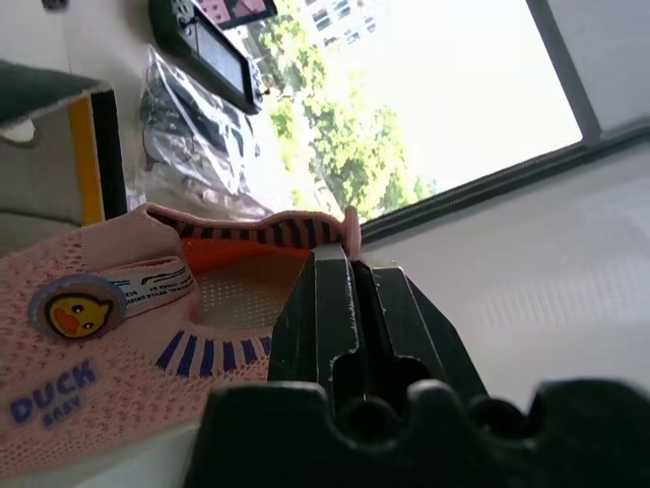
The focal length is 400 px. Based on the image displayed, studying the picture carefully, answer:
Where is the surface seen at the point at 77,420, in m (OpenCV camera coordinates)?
(-0.095, 0.069, 0.155)

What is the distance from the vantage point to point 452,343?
70mm

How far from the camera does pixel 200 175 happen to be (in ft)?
1.579

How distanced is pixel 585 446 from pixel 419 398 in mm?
22

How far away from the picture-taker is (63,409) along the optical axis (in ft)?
0.511

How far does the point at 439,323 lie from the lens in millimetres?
74

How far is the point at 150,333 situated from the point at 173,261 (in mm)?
30

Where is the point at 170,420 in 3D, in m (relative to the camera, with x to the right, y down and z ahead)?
(-0.058, 0.068, 0.153)

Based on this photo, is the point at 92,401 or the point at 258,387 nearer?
the point at 258,387

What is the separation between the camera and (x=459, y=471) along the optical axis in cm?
4.8

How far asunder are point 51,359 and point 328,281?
139mm

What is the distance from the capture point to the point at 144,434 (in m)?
0.154

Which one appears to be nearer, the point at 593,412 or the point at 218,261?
the point at 593,412

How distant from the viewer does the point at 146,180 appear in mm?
417

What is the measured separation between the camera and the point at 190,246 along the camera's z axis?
0.168m

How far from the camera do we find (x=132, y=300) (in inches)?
6.39

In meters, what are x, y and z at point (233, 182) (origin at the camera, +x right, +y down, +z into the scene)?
(-0.122, -0.086, 0.563)

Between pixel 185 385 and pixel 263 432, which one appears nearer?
pixel 263 432

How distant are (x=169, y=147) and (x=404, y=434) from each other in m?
0.458

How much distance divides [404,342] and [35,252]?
0.582 ft
